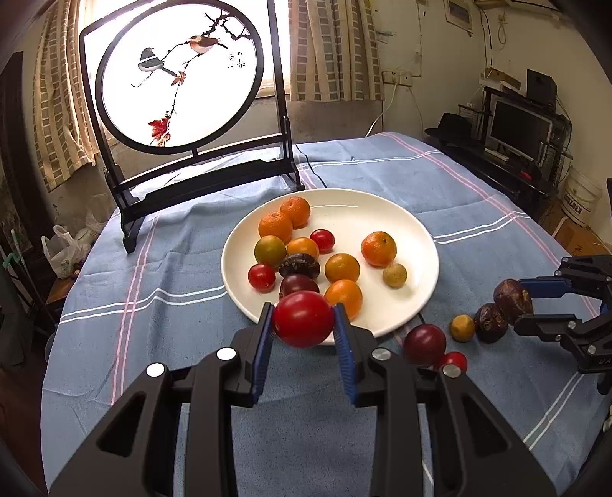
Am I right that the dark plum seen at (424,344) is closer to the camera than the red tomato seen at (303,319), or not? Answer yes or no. No.
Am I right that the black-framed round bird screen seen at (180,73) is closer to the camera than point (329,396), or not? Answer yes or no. No.
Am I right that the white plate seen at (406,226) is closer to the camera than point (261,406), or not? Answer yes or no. No.
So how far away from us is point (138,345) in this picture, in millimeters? Somewhere near 203 millimeters.
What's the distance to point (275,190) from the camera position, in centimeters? The depth is 45.1 centimeters.
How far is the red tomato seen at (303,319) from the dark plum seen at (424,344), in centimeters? Approximately 13.2 centimeters.
